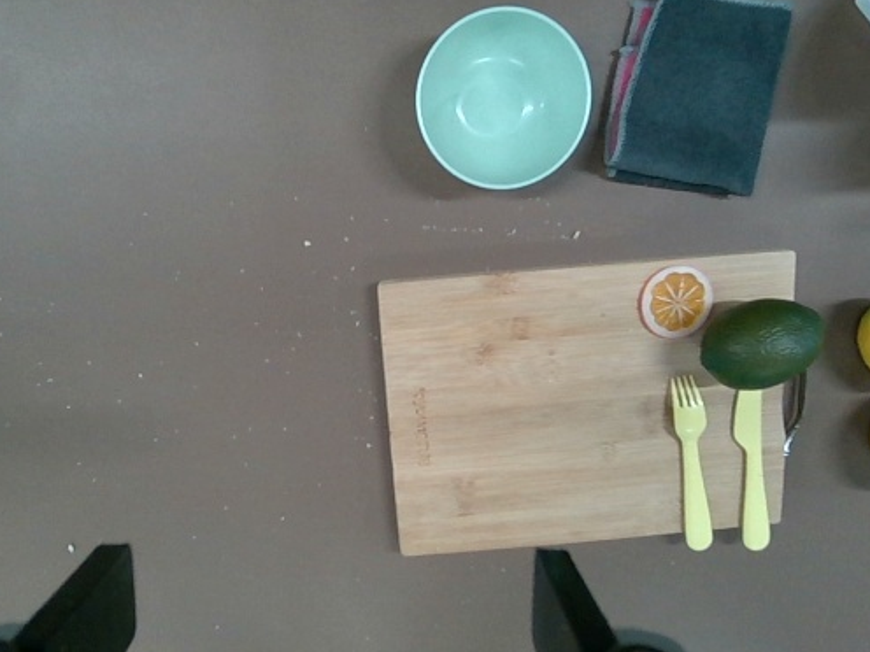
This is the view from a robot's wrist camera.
> what correction lines the end effector up with the orange slice? horizontal and vertical
In centimeters, please.
24.2 centimeters to the right, 2.9 centimeters up
> Which way is the wooden cutting board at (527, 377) from the gripper, left or right?
right
> How far forward along the gripper's axis does the wooden cutting board sit relative to the gripper's fingertips in centimeters?
38.1 centimeters
> how far in front of the tool tip is the orange slice, along the approach
In centimeters, please.
37.2 centimeters
